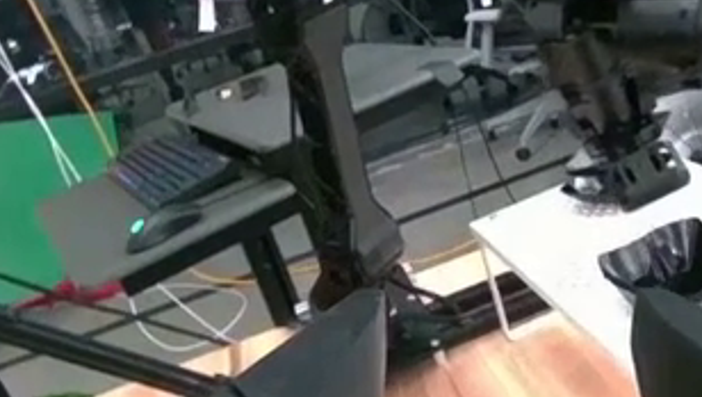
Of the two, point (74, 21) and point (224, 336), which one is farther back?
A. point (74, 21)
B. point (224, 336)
A
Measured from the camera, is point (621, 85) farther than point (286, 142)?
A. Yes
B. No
B
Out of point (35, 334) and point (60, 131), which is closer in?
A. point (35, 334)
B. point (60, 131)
A
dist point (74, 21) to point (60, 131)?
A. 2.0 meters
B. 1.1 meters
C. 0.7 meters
C
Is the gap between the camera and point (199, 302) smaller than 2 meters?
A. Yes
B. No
B
